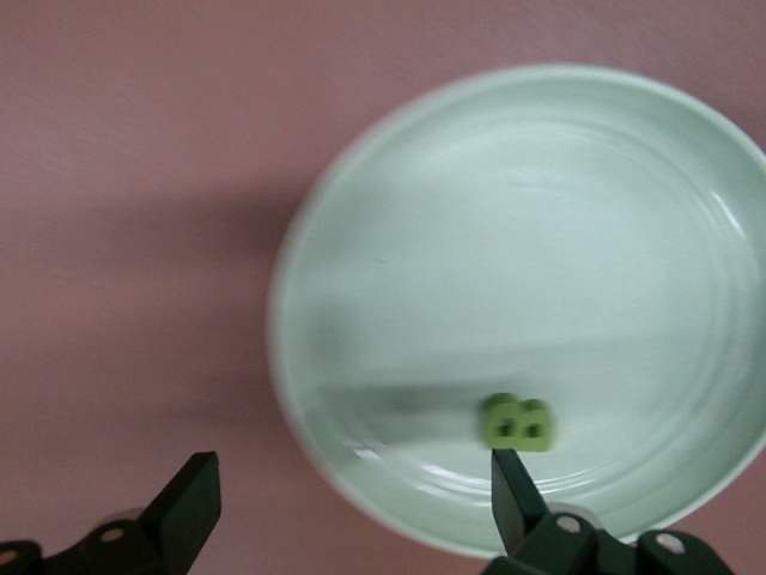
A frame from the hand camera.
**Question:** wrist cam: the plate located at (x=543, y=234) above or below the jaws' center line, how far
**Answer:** 7.9 cm up

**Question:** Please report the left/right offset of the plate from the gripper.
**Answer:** 7.3 cm right

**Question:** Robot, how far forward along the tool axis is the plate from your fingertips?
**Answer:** ~2.5 cm

